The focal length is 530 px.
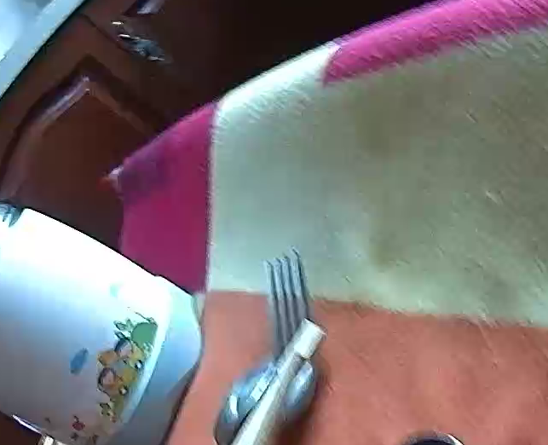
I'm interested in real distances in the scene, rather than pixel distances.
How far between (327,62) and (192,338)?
0.144 metres

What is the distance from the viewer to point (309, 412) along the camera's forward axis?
17.1 cm

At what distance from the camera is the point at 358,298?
0.180 meters

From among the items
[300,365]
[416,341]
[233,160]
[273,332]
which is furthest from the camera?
[233,160]

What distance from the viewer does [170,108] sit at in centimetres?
94.1

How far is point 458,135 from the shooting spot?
149mm

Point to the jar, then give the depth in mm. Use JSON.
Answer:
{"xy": [75, 338], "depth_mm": 222}

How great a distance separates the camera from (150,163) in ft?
1.232

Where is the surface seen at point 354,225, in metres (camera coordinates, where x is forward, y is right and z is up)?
(0.189, 0.029, -0.001)

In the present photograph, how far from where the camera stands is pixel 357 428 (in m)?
0.151

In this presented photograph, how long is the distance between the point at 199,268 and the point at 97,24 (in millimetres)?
740

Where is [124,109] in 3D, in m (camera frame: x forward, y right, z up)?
(0.894, -0.269, 0.204)

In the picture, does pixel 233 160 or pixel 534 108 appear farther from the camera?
pixel 233 160

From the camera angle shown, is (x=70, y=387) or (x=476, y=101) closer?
(x=476, y=101)

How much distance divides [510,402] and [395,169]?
0.087 metres

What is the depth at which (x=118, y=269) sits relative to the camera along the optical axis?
0.835 ft

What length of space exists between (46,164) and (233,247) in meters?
0.679

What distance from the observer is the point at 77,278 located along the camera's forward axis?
0.233 metres
